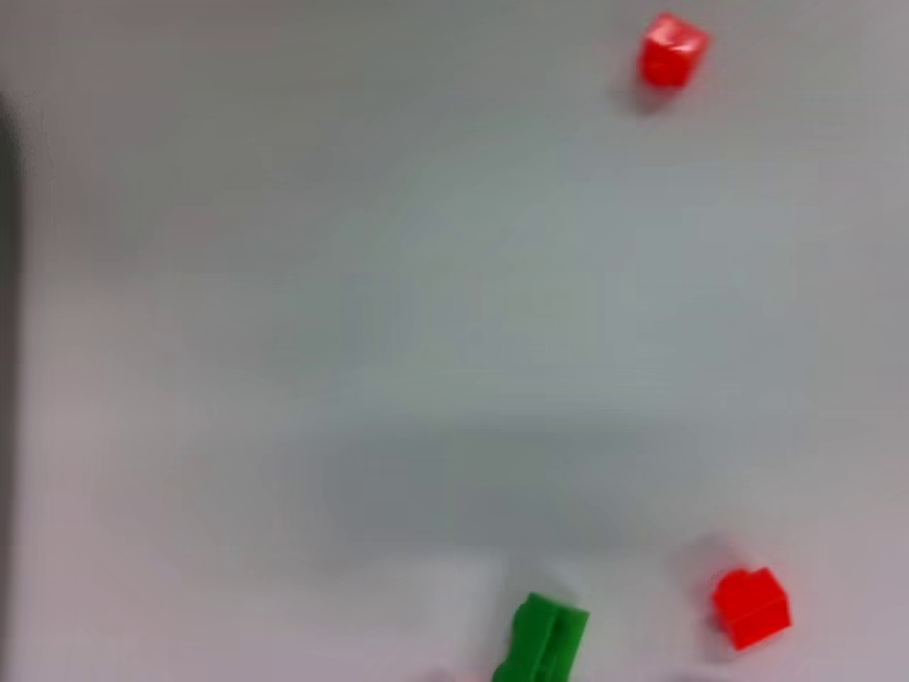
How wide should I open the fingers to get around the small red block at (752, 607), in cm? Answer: 1.8 cm
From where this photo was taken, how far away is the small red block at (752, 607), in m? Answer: 0.211 m
